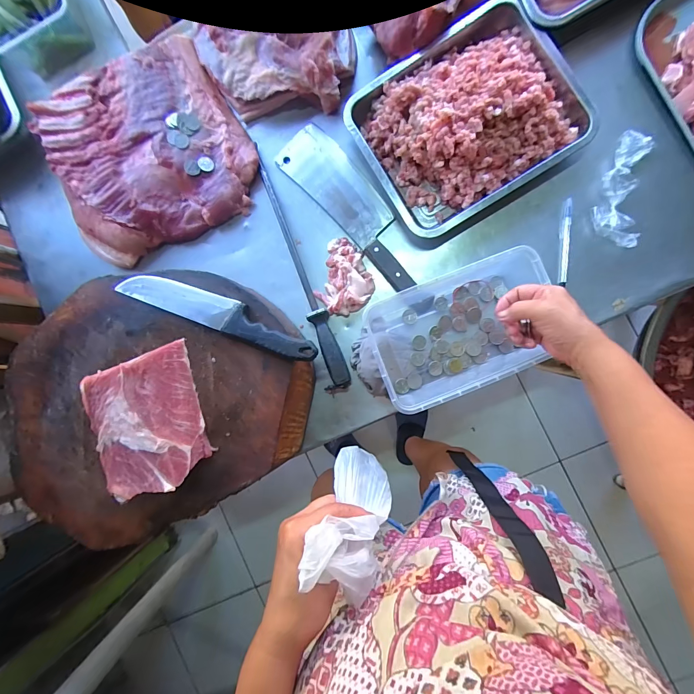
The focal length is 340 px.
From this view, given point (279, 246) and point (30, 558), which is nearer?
point (279, 246)

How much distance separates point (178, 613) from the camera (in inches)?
50.71

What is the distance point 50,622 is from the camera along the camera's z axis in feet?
2.733

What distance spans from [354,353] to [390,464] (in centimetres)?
75.2

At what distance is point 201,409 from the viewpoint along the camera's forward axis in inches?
19.09

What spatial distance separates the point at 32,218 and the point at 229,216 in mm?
384

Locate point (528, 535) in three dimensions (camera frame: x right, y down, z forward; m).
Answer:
(0.194, 0.201, 0.360)

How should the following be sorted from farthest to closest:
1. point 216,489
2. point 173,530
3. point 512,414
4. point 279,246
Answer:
point 173,530, point 512,414, point 279,246, point 216,489

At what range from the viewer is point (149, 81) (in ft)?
1.816

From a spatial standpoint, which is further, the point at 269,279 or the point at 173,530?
the point at 173,530

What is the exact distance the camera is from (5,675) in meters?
0.733

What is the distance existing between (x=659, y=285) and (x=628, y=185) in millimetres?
155

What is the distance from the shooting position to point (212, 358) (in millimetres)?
487

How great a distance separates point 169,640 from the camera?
52.92 inches

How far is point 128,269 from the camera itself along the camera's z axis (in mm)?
602

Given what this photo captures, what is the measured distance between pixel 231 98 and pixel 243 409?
51.7 centimetres

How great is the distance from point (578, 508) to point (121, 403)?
133.4 cm

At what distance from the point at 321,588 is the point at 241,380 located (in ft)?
0.949

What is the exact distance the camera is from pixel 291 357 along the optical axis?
0.457 m

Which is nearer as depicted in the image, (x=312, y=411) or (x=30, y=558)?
(x=312, y=411)

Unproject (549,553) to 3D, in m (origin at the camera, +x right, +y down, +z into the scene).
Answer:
(0.214, 0.218, 0.355)

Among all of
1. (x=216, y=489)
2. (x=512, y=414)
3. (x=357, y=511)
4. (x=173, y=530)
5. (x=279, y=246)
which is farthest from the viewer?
(x=173, y=530)

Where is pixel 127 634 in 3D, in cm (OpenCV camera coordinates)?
(-53.8, 70.4, 82.6)
